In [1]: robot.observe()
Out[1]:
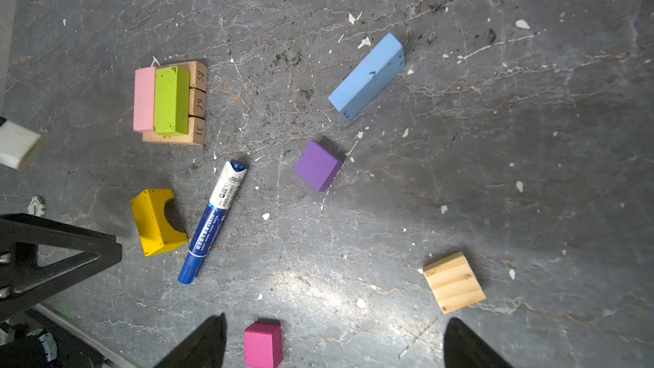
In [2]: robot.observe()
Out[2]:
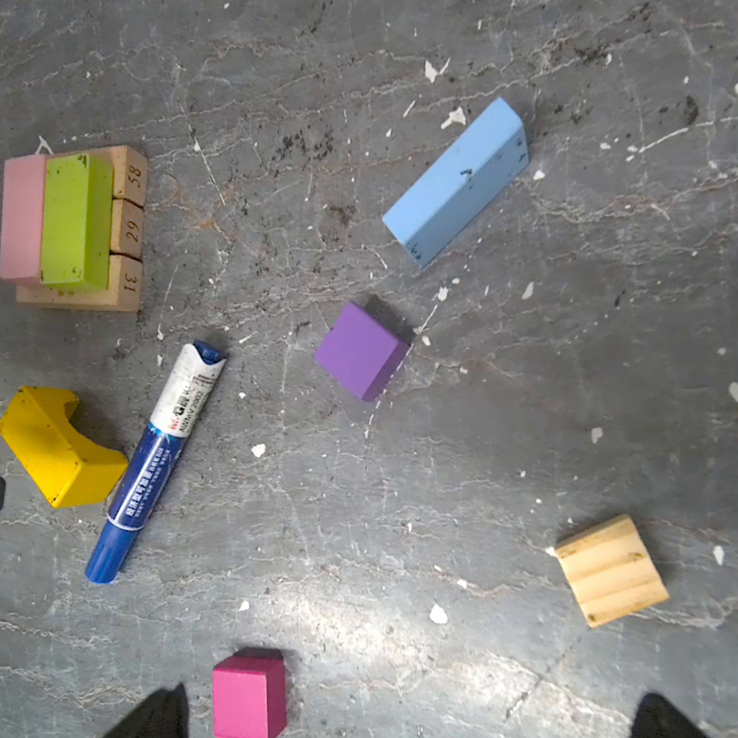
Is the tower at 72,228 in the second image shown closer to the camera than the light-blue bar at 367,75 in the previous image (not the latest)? no
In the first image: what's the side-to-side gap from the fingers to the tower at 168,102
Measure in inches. 6.3 inches left
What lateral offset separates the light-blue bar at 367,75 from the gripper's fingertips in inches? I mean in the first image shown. 1.0 inches right
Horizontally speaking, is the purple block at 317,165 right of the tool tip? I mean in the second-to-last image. no
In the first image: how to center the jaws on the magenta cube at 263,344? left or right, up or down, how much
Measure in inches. 2.4 inches left, then 4.9 inches down
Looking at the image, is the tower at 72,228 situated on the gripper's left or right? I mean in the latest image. left
